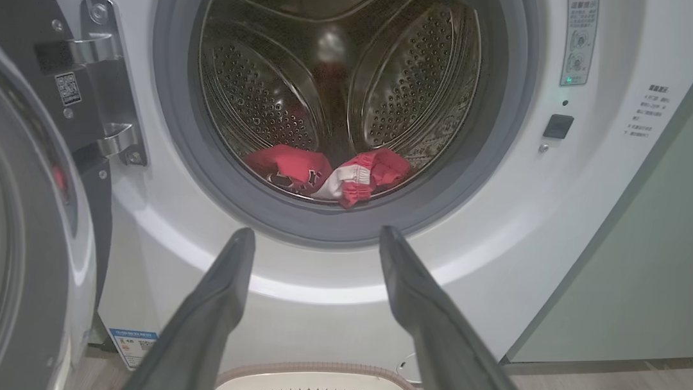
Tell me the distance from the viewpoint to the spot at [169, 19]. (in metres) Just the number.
0.253
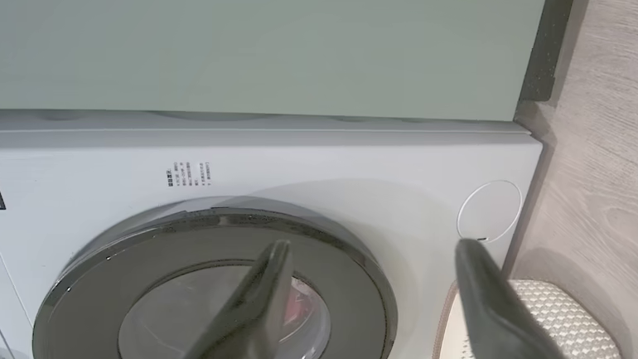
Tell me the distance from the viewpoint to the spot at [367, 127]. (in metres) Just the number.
0.546
